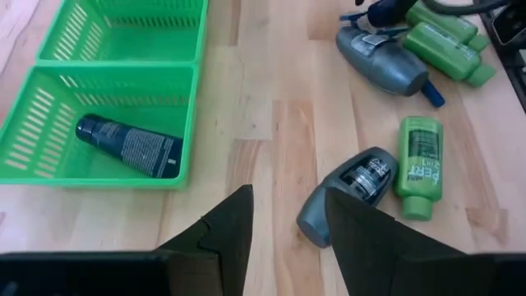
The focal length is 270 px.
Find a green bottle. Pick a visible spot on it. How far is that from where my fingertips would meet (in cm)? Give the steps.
Where the fingertips would meet: at (289, 197), depth ≈ 11.0 cm
Green bottle: at (419, 165), depth ≈ 23.5 cm
Ahead = object depth - fingertip depth = 23.5 - 11.0 = 12.5 cm
Right of the fingertips ≈ 12.7 cm
Down from the fingertips ≈ -0.6 cm
Distance = √(ahead² + right² + down²) = √(12.5² + 12.7² + (-0.6)²) = 17.8 cm
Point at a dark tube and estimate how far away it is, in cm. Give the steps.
Pixel: (130, 145)
Edge pixels: (124, 162), (133, 126)
Size in the image = √((133 - 124)² + (162 - 126)²) = 37 px
Actual size ≈ 3.3 cm
Depth = focal length × actual size / size in the image = 270 × 3.3 / 37 = 24.1 cm
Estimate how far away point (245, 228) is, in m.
0.086
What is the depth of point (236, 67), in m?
0.309
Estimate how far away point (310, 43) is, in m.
0.329
